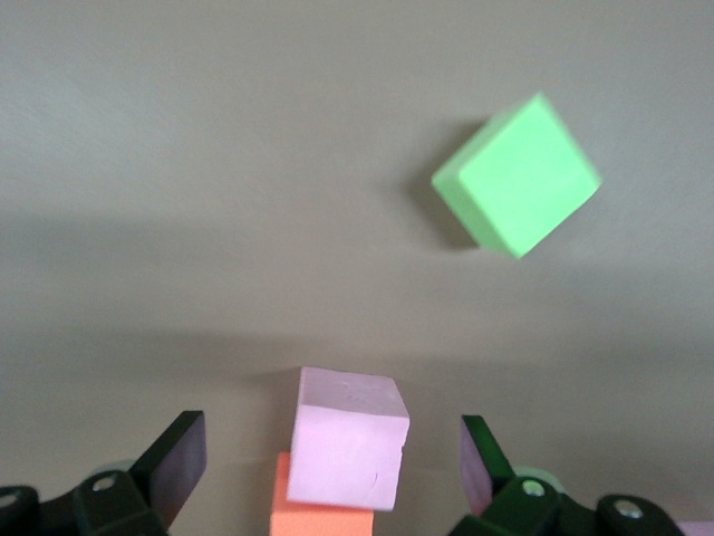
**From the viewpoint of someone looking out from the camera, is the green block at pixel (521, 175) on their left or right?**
right

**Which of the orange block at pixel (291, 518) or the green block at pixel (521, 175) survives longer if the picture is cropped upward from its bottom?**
the green block

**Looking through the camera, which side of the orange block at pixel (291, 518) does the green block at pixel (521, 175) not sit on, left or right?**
left

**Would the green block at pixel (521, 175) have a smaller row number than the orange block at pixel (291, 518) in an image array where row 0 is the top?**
yes

